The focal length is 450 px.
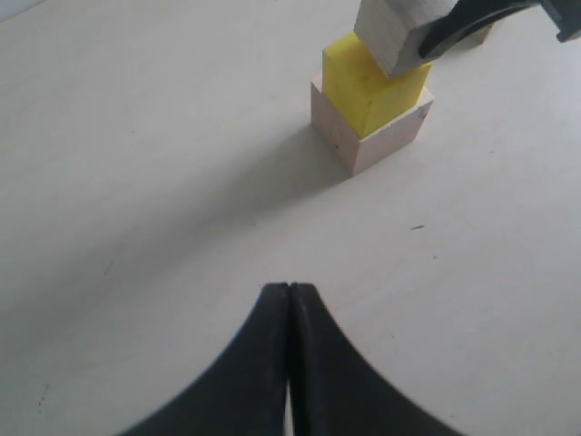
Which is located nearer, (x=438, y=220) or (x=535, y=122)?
(x=438, y=220)

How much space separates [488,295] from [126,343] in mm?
335

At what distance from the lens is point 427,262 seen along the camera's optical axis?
0.426m

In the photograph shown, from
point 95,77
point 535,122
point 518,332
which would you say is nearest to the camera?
point 518,332

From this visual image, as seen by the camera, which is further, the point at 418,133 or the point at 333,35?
the point at 333,35

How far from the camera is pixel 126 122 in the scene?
49.3cm

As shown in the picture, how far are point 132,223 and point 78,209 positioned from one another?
0.060 meters

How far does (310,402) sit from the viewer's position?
0.067 m

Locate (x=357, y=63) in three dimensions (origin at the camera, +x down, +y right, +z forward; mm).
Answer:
(-103, 52, 344)

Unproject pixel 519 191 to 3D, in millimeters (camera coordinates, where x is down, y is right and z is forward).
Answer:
(-7, 228, 446)

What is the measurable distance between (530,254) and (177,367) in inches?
13.49

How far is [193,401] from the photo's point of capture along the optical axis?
0.066 meters

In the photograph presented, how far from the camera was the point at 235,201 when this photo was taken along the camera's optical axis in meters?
0.456

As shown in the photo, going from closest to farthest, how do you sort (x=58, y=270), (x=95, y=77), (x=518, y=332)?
(x=518, y=332)
(x=58, y=270)
(x=95, y=77)

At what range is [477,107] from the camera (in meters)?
0.479

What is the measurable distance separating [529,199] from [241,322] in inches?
11.97

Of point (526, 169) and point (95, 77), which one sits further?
point (95, 77)

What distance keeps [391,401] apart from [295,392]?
0.034 metres

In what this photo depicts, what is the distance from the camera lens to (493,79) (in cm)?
49.0

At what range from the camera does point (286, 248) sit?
43.7cm

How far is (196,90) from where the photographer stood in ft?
1.649

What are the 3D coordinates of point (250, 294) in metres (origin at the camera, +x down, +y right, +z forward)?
(0.092, -0.037, 0.424)

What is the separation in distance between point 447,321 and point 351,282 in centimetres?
9.1
